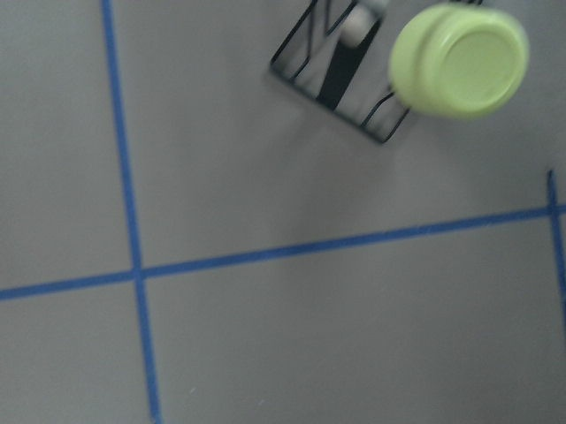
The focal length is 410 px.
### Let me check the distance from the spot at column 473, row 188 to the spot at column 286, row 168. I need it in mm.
183

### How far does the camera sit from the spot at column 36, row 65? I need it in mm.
386

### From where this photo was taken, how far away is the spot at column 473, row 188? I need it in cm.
39.8

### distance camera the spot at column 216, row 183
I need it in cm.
39.0

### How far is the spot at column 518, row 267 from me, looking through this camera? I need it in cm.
39.9

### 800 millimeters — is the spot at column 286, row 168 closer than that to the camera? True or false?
True.

